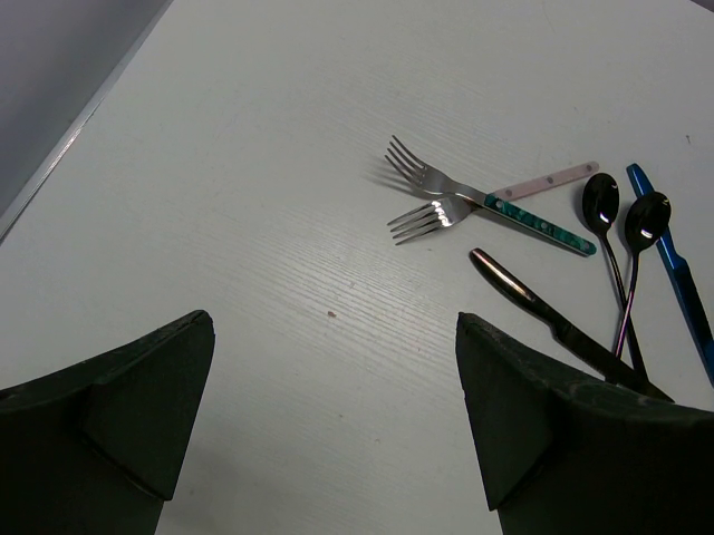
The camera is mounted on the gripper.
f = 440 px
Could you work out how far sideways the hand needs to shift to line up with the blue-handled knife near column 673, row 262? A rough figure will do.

12 inches right

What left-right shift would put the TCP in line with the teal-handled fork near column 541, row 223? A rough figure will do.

7 inches right

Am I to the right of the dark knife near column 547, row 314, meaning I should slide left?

No

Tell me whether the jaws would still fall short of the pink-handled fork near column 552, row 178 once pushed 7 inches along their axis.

Yes

